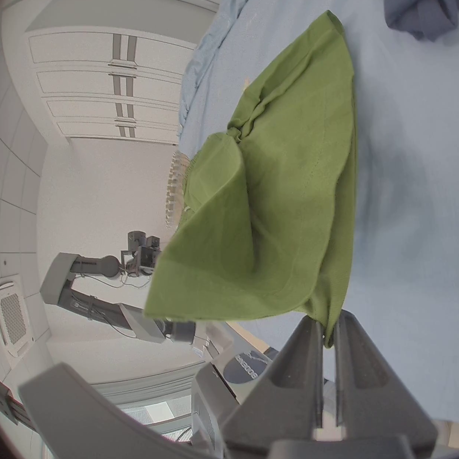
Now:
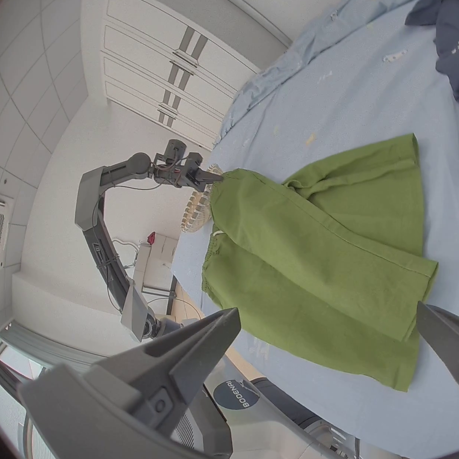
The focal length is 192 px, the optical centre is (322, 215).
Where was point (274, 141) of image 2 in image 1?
[219, 103]
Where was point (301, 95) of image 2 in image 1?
[234, 48]
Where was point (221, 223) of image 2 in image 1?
[186, 199]
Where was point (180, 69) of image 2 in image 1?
[122, 77]
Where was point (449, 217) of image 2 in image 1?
[394, 87]
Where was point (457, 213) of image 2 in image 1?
[402, 78]
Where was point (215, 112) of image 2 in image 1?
[171, 104]
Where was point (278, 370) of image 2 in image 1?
[270, 331]
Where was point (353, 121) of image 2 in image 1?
[279, 43]
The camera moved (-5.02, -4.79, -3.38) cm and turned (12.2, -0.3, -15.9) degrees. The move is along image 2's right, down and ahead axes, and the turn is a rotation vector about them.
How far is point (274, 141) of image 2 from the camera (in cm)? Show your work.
Same point in image 1: (219, 103)
Lens distortion: too large to triangulate
Depth by eye: about 49.9 cm
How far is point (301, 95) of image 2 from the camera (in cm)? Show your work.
Same point in image 1: (234, 48)
Lens distortion: too large to triangulate
Depth by eye: about 50.1 cm
